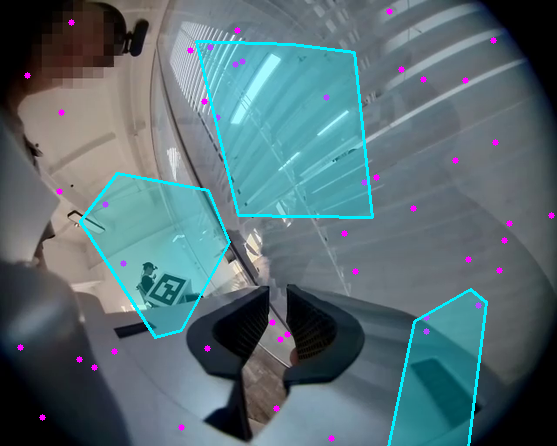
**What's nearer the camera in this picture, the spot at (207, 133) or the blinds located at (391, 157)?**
blinds located at (391, 157)

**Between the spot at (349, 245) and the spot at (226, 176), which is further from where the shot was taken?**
spot at (226, 176)

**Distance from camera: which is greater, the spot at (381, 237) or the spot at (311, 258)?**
spot at (311, 258)

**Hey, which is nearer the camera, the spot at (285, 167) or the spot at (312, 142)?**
spot at (312, 142)

